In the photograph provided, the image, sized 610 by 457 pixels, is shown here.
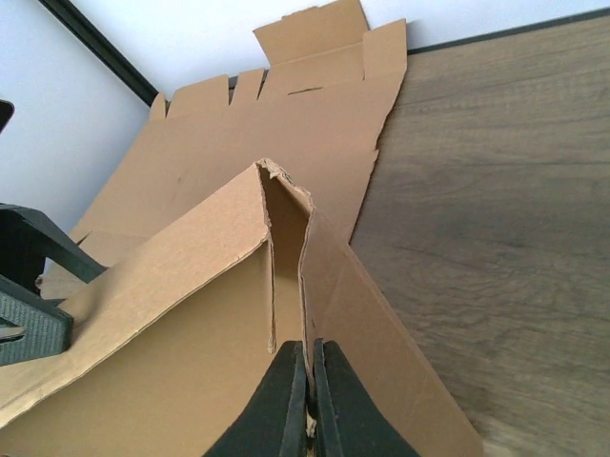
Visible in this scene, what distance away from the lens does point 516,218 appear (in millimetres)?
278

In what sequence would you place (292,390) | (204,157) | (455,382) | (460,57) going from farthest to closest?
(204,157) > (460,57) > (455,382) > (292,390)

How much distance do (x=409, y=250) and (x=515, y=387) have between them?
0.122 m

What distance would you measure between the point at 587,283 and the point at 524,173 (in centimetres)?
9.9

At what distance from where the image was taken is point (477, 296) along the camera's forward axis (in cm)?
26.2

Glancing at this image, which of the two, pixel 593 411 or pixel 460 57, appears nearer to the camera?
pixel 593 411

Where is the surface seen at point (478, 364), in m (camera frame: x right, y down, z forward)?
(0.114, 0.088, 0.239)

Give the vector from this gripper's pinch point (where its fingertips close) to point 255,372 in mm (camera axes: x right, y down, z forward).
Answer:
(-21, 26, 60)

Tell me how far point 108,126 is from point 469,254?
28.83 inches

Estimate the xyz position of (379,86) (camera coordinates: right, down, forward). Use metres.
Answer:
(0.091, -0.169, 0.439)

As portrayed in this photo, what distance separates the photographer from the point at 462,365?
24.4cm

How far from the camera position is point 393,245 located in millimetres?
319

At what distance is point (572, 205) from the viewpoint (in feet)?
0.863

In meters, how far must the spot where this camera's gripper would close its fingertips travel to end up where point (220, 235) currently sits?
0.059

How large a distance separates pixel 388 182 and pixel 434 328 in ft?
0.491

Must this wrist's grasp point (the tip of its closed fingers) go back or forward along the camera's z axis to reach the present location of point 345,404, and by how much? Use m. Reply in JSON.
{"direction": "back", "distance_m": 0.032}

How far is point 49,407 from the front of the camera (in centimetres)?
15.8

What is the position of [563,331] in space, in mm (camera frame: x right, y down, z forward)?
(160, 64, 226)

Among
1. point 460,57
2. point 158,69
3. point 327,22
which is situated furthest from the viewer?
point 158,69

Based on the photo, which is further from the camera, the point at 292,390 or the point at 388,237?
the point at 388,237

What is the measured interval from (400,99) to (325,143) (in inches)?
3.80

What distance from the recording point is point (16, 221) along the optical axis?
0.196 metres

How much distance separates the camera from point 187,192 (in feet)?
1.731

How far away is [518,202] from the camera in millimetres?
283

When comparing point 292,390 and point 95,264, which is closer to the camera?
point 292,390

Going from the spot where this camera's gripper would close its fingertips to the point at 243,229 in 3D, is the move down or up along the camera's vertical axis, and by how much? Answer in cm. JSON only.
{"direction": "up", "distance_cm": 3.4}

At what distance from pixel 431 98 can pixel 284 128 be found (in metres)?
0.190
